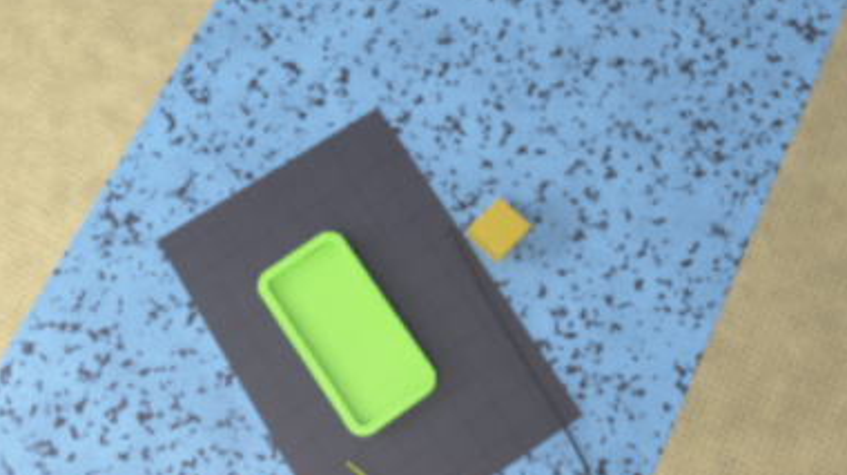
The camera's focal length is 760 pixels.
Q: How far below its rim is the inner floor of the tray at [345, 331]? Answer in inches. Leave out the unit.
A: 0.4
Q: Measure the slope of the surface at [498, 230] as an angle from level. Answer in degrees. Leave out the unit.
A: 1
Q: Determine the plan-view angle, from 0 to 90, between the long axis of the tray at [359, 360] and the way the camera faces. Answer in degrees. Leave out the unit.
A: 37
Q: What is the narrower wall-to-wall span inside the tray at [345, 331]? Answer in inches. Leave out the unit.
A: 3.1
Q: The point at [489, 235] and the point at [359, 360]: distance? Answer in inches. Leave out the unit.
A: 6.8
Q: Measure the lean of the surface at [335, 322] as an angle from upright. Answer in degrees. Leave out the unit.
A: 90
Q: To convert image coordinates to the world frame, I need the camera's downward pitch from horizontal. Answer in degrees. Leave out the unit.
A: 79
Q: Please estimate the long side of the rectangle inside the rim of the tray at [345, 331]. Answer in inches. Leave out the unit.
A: 6.6
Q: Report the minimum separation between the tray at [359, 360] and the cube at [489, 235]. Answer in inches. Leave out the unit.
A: 4.2
